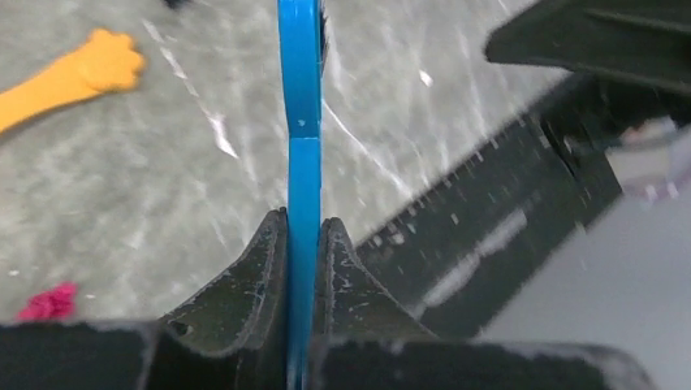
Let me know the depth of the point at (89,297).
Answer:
0.339 m.
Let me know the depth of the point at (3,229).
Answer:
0.320 m.
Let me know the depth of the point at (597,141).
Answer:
0.527 m.
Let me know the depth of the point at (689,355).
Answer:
0.568 m.
